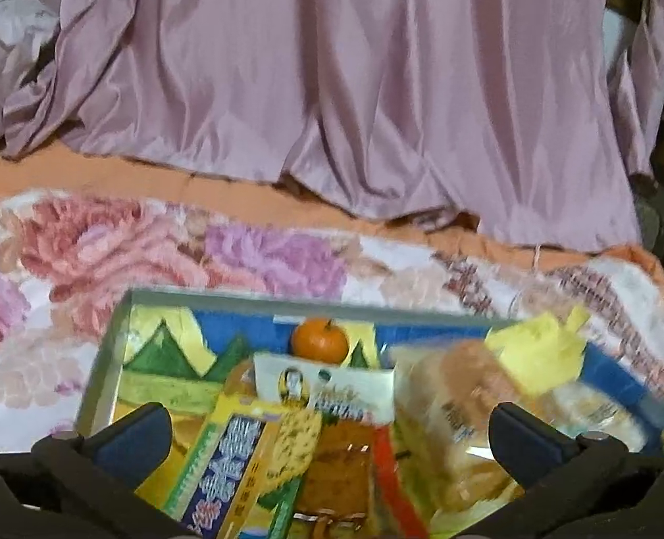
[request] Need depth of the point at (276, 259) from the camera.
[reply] 40.5 cm
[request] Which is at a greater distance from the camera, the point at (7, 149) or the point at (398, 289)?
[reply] the point at (7, 149)
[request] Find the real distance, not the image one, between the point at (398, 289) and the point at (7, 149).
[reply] 59.8 cm
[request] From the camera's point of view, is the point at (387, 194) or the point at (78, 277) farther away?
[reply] the point at (387, 194)
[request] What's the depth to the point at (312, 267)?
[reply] 41.2 cm
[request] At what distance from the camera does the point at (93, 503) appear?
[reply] 6.6 cm
